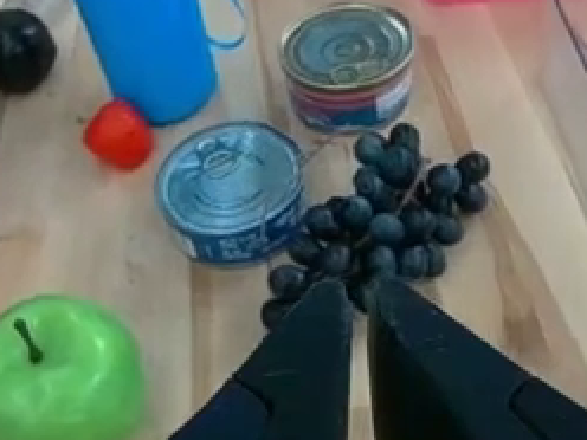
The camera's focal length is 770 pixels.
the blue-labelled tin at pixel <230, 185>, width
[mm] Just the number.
81
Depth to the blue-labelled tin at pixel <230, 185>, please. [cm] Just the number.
43.0
